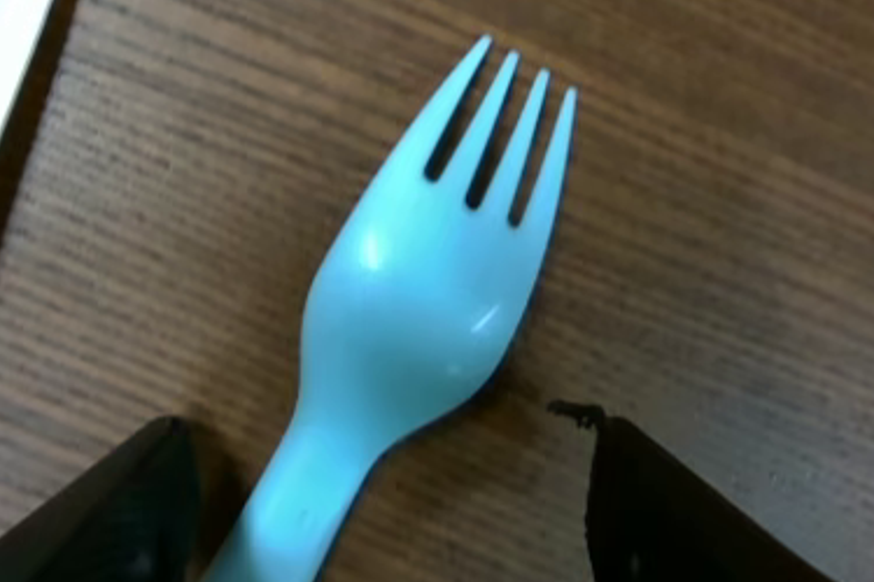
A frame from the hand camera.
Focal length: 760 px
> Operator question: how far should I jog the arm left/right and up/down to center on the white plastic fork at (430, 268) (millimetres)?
5 mm right and 18 mm up should do it.
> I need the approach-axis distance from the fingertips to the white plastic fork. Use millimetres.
About 15 mm, forward only.
